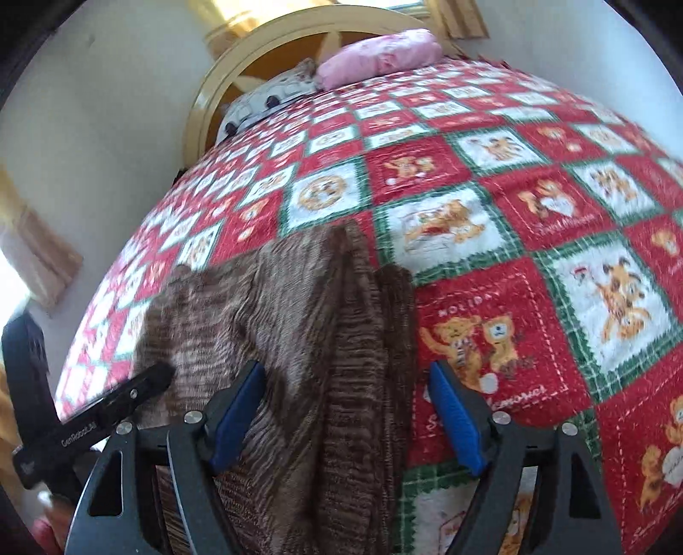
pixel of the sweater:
(x=299, y=325)
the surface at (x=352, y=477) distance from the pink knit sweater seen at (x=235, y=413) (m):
No pink knit sweater in this image.
